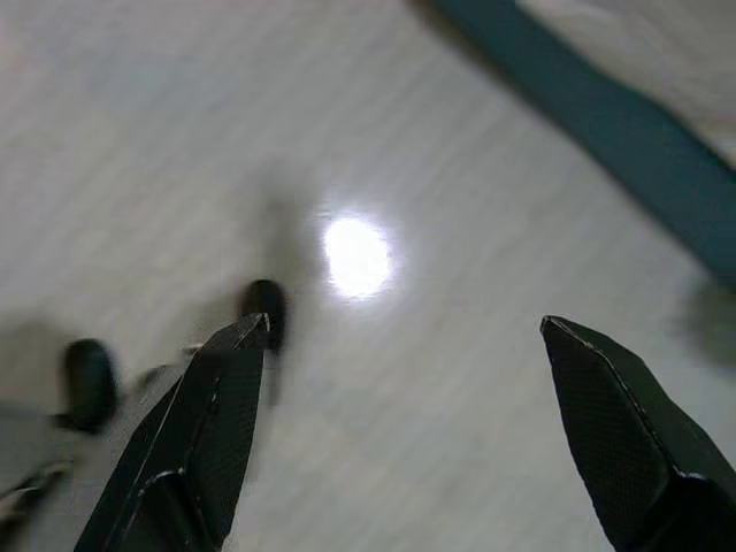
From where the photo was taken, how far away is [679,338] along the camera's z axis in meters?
0.831

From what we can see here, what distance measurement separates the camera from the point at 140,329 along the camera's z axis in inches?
24.71

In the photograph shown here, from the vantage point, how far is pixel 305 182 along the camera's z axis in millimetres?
632

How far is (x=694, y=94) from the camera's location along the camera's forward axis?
417 mm

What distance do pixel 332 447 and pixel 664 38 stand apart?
600 millimetres

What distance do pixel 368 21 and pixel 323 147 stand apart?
0.182 m

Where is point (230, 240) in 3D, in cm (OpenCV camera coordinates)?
(-18.7, -3.7, 63.2)

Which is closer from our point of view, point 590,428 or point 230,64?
point 590,428

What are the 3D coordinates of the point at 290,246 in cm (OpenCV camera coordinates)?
(-10.7, -3.0, 63.9)

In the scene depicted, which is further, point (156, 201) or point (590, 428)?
point (156, 201)

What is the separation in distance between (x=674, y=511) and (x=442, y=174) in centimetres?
60.5

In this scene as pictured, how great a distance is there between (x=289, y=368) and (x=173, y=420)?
23.21 inches

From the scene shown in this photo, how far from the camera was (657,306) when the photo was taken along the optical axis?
0.818 meters

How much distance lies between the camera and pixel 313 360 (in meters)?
0.650

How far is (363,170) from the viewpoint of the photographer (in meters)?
0.636

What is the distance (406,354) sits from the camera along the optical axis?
66.2 centimetres

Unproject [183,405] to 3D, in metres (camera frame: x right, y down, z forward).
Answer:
(-0.031, 0.023, 0.077)

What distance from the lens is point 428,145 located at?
64.1 cm

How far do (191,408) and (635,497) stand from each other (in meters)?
0.073

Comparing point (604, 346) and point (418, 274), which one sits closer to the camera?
point (604, 346)

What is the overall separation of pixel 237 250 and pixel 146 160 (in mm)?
167
